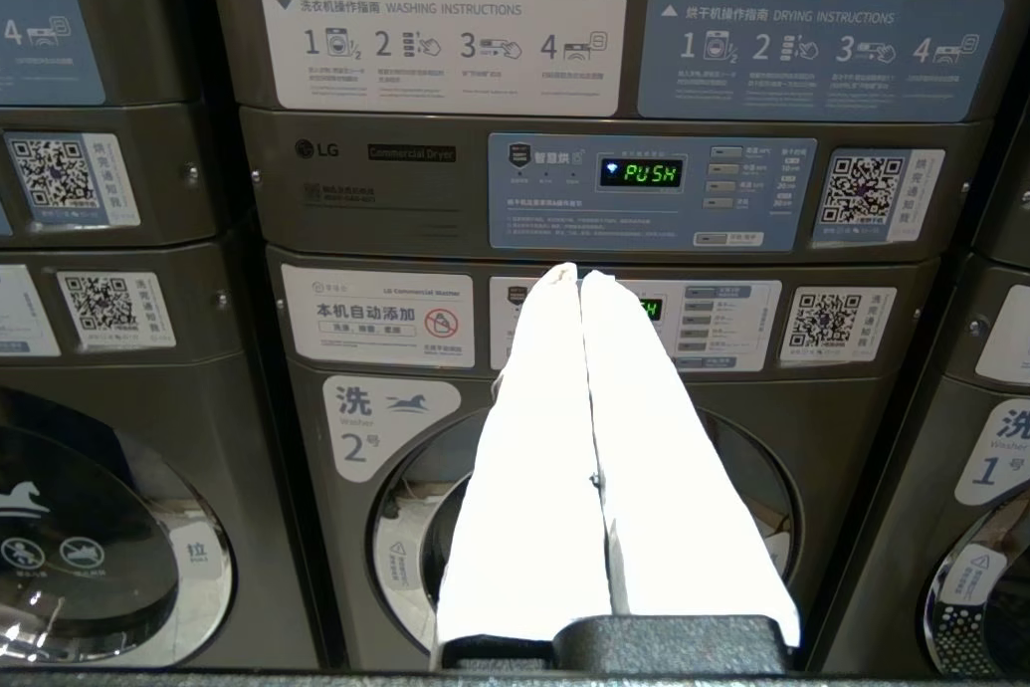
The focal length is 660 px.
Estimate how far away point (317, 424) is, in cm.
72.2
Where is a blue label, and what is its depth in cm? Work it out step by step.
Pixel: (754, 56)
Endpoints: (643, 52), (984, 61)
Size in pixels = sqrt((984 - 643)**2 + (61 - 52)**2) = 341 px
Real size ~ 27.9 cm
Distance from the camera = focal length * real size / size in pixels = 660 * 27.9 / 341 = 54.0 cm
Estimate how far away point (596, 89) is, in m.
0.53
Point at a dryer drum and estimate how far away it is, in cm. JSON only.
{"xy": [419, 501], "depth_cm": 77.9}
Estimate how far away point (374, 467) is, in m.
0.74
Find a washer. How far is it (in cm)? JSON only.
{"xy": [998, 580], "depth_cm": 78.2}
